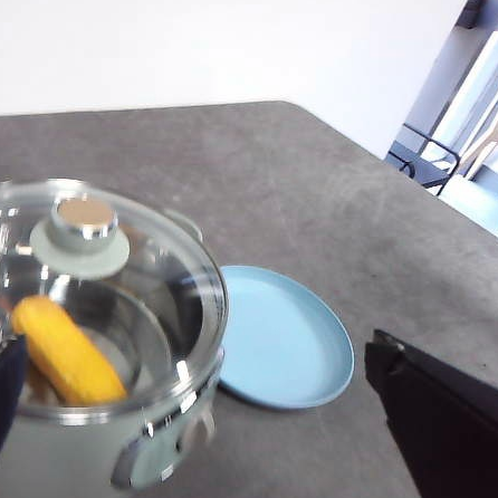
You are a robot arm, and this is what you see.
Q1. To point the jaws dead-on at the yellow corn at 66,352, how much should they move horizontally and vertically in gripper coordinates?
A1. 10.1 cm left and 13.8 cm down

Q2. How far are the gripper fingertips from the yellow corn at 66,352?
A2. 28.3 cm

